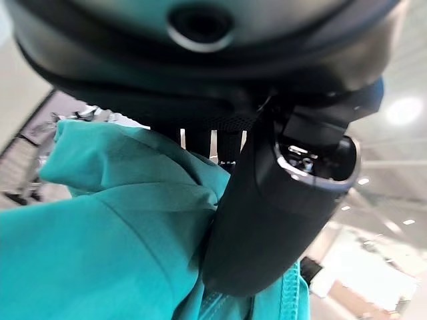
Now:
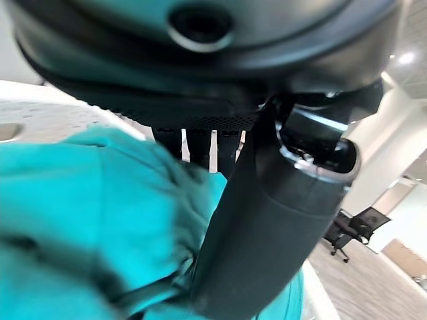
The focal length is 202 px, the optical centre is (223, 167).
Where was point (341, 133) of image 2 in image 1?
on the gripper
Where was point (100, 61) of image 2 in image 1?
on the gripper
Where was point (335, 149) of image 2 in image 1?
on the gripper
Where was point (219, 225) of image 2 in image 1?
on the gripper
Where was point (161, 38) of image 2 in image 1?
on the gripper
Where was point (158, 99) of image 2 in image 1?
on the gripper
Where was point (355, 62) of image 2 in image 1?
on the gripper
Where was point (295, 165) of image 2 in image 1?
moved
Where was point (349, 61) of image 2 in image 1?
on the gripper
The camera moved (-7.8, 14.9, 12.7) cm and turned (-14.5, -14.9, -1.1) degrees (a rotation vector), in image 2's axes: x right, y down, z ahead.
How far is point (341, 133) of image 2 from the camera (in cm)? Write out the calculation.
In image 1: it moves with the camera, so can't triangulate
Depth by eye ≈ 6.1 cm
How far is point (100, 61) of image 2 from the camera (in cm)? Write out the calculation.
In image 1: it moves with the camera, so can't triangulate
Depth by eye ≈ 4.9 cm
